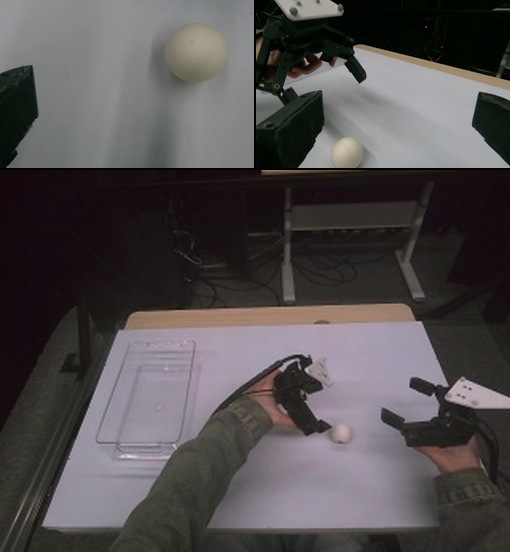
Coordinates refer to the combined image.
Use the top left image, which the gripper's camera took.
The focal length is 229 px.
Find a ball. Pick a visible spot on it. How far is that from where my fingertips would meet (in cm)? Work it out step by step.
Where the fingertips would meet: pixel (148, 71), depth ≈ 11.2 cm
Ball: pixel (195, 53), depth ≈ 13.6 cm
Forward = object depth − fingertip depth = 13.6 − 11.2 = 2.4 cm
Right of the fingertips ≈ 3.0 cm
Down from the fingertips ≈ -1.0 cm
Distance = √(forward² + right² + down²) = √(2.4² + 3.0² + (-1.0)²) = 4.0 cm
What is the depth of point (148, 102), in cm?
16.3
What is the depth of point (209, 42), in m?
0.136
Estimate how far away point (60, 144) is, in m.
0.156
